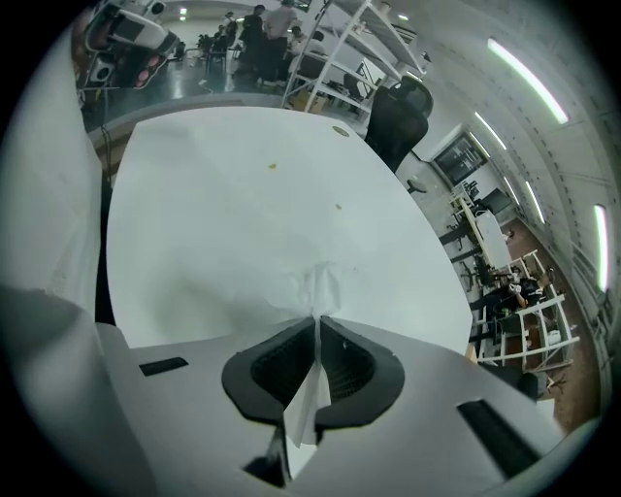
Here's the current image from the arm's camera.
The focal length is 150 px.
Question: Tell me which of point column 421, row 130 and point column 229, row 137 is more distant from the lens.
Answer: Between point column 421, row 130 and point column 229, row 137, the one lying at greater depth is point column 421, row 130.

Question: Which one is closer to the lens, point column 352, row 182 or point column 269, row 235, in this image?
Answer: Weighing point column 352, row 182 against point column 269, row 235 for camera distance, the nearer is point column 269, row 235.

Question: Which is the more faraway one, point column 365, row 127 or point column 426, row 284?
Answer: When point column 365, row 127 and point column 426, row 284 are compared by camera distance, the farther is point column 365, row 127.

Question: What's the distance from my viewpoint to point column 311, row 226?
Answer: From the lens, point column 311, row 226 is about 185 millimeters away.

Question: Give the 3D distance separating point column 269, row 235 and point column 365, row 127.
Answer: Measured point to point, point column 269, row 235 and point column 365, row 127 are 3981 millimeters apart.

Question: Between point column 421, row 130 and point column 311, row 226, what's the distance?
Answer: Measured in 3D, the distance from point column 421, row 130 to point column 311, row 226 is 809 millimeters.

